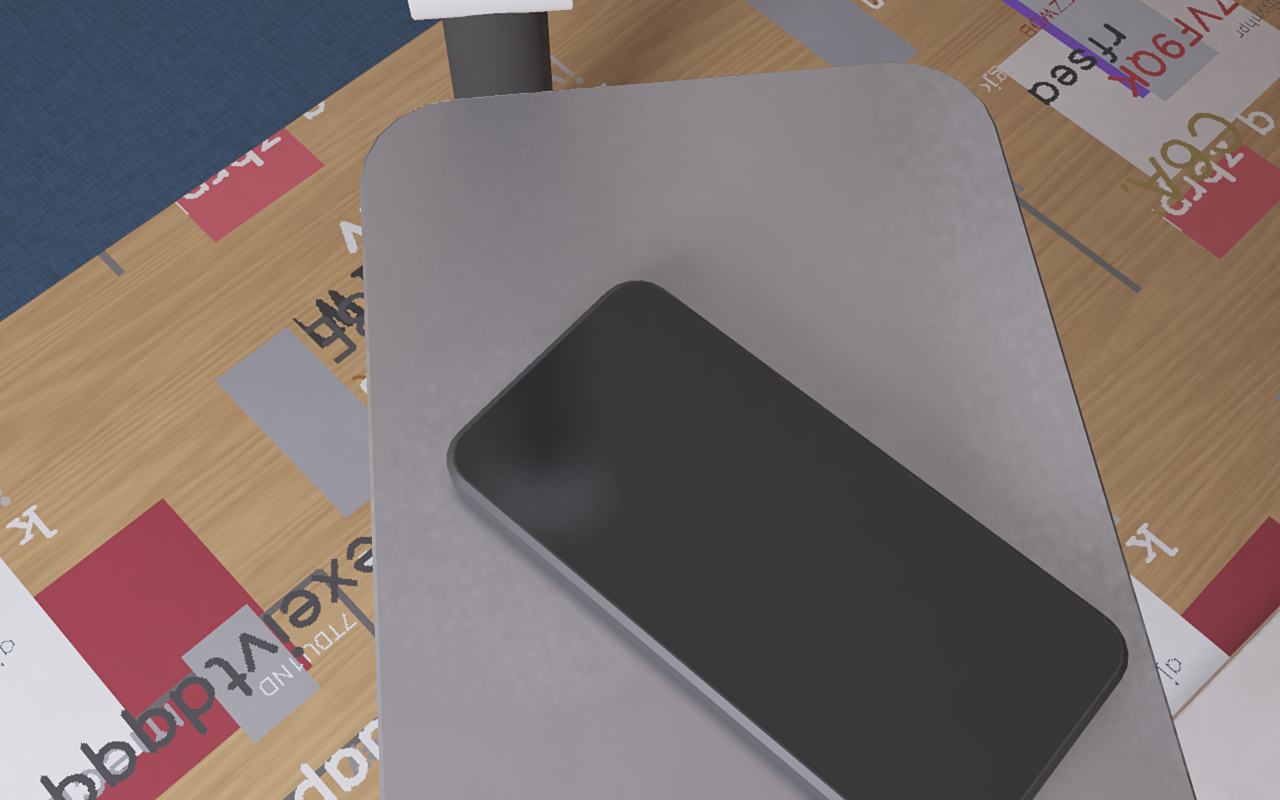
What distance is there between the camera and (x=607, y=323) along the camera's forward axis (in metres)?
0.340

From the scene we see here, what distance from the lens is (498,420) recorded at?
0.327 metres

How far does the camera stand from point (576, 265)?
0.357 m

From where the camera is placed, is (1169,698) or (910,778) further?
(1169,698)

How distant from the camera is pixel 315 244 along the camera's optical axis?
0.662 meters

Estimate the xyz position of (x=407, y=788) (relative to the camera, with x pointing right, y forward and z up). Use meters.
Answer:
(-0.048, 0.296, -0.080)

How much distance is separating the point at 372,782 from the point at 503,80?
0.270 metres

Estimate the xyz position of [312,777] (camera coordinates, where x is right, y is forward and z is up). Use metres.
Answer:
(-0.124, 0.546, -0.143)

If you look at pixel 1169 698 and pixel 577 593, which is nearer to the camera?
pixel 577 593

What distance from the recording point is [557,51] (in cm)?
71.8

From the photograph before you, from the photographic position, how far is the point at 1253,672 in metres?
0.534

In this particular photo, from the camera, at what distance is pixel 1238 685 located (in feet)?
1.746

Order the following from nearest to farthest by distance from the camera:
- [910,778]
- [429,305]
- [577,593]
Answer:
[910,778], [577,593], [429,305]

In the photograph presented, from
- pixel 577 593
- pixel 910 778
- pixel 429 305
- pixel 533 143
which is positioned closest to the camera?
pixel 910 778

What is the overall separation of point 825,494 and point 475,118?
0.140 m

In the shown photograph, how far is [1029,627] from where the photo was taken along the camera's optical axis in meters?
0.305

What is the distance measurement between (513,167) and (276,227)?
32.5cm

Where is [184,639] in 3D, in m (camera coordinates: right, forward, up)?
(-0.181, 0.572, -0.095)

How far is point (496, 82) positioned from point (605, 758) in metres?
0.317

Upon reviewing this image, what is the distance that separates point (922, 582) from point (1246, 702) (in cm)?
28.2

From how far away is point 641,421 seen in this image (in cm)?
32.7

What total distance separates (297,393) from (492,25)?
19.5 centimetres
